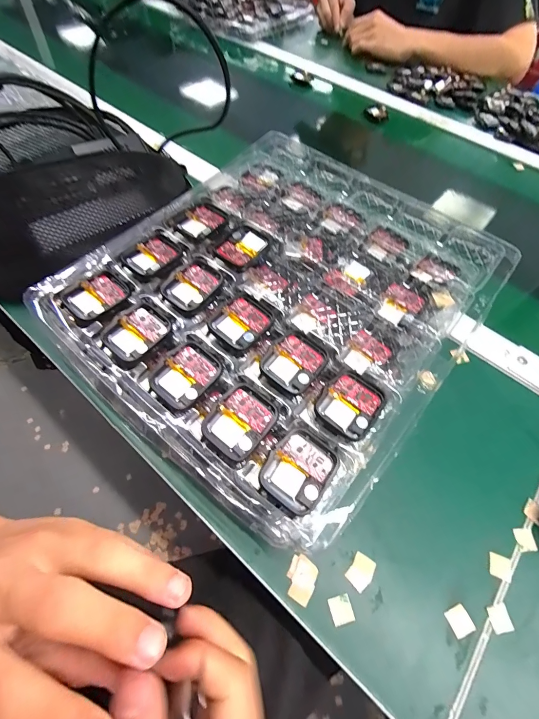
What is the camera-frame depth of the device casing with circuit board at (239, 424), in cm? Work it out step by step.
Edge pixels: (261, 396), (217, 451)
Actual size across the view ≈ 4.5 cm
Size in pixels = √((261 − 217)² + (451 − 396)²) = 70 px
Focal length ≈ 330 px
Depth = focal length × actual size / size in pixels = 330 × 4.5 / 70 = 21.2 cm
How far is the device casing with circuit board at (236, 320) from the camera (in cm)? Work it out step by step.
Edge pixels: (259, 305), (224, 343)
Actual size across the view ≈ 3.8 cm
Size in pixels = √((259 − 224)² + (343 − 305)²) = 52 px
Depth = focal length × actual size / size in pixels = 330 × 3.8 / 52 = 24.1 cm
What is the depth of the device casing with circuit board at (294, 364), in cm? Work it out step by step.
Edge pixels: (311, 342), (277, 385)
Actual size across the view ≈ 3.9 cm
Size in pixels = √((311 − 277)² + (385 − 342)²) = 55 px
Depth = focal length × actual size / size in pixels = 330 × 3.9 / 55 = 23.4 cm
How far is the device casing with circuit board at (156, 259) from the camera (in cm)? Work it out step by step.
Edge pixels: (134, 274), (171, 241)
Actual size across the view ≈ 4.1 cm
Size in pixels = √((171 − 134)² + (274 − 241)²) = 50 px
Depth = focal length × actual size / size in pixels = 330 × 4.1 / 50 = 27.1 cm
